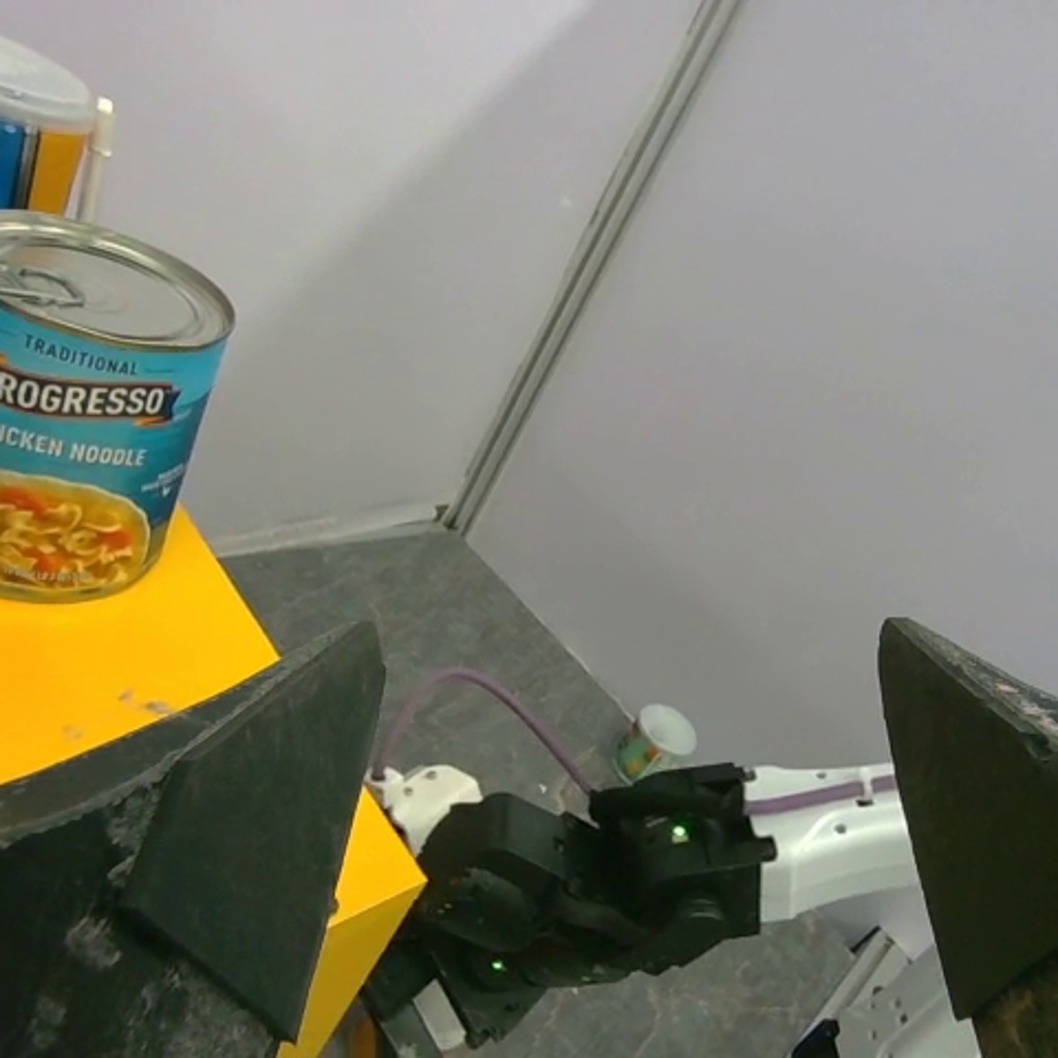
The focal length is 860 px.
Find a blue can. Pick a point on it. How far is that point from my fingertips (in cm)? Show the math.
Where the fingertips would meet: at (625, 638), depth ≈ 14.9 cm
Blue can: at (80, 340), depth ≈ 25.7 cm
Ahead = object depth − fingertip depth = 25.7 − 14.9 = 10.8 cm
Right of the fingertips ≈ -16.6 cm
Down from the fingertips ≈ -7.6 cm
Total distance = √(ahead² + right² + down²) = √(10.8² + (-16.6)² + (-7.6)²) = 21.2 cm
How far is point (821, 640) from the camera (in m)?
0.924
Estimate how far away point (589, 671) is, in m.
1.109
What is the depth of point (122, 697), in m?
0.292
